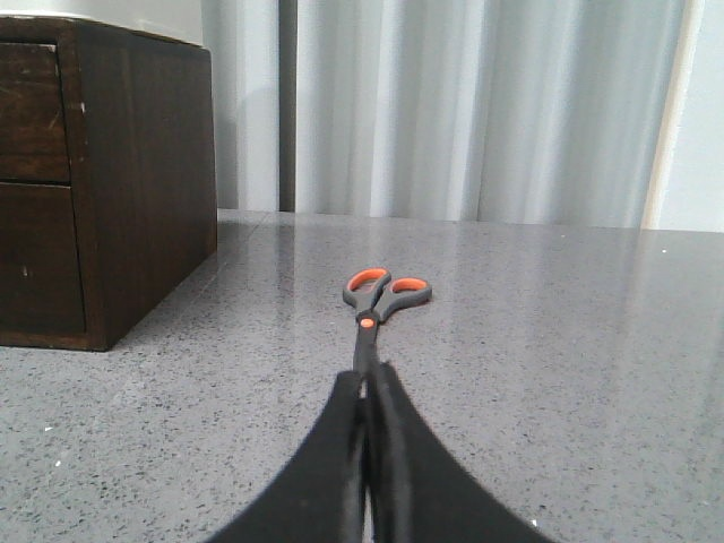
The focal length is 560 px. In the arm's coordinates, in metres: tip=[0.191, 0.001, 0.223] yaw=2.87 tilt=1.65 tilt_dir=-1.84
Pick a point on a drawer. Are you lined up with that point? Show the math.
Drawer: at (34, 155)
Where the gripper would land if lowered vertically: below the image
Offset right in the image: about -0.197 m
Offset up in the image: about 0.235 m
Image right, in the arm's axes = (cos(yaw), sin(yaw)) = (cos(2.87), sin(2.87)) = (-0.963, 0.268)
Image up, in the arm's axes = (-sin(yaw), cos(yaw)) = (-0.268, -0.963)
Move = offset right * image right + offset up * image up = -0.197 * (-0.963, 0.268) + 0.235 * (-0.268, -0.963) = (0.127, -0.279) m
Goal = tip + move = (0.191, 0.001) + (0.127, -0.279) = (0.318, -0.278) m
Length of the move = sqrt(0.127^2 + (-0.279)^2) = 0.307 m
Lined up (within 0.02 m)? 0.307 >= 0.02, so no
